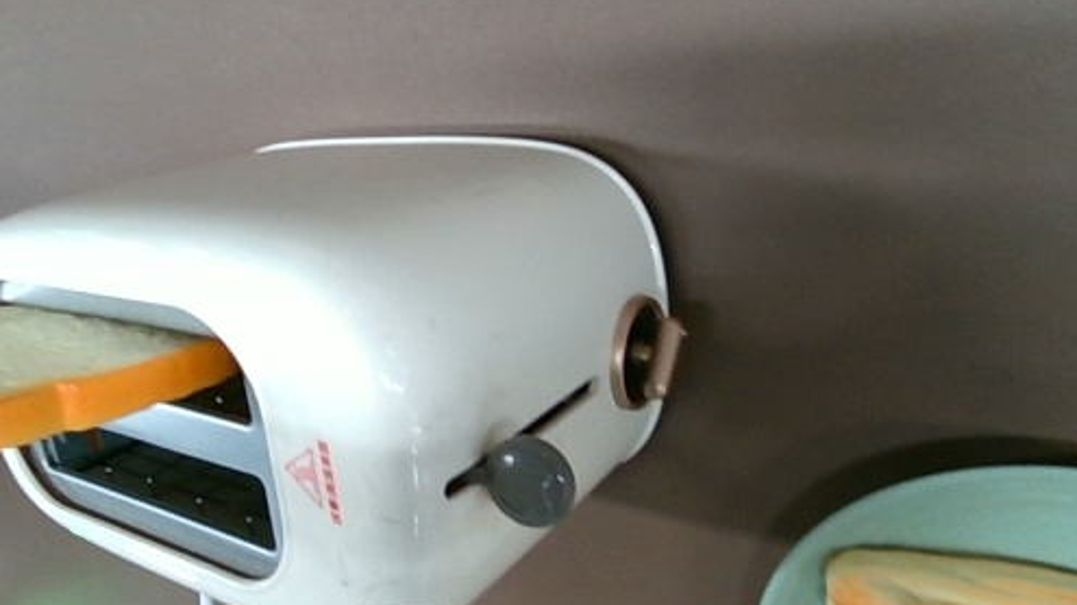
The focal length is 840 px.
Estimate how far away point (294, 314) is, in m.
0.204
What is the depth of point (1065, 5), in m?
0.225
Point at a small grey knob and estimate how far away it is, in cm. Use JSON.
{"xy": [531, 484], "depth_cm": 20.3}
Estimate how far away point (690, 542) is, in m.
0.351
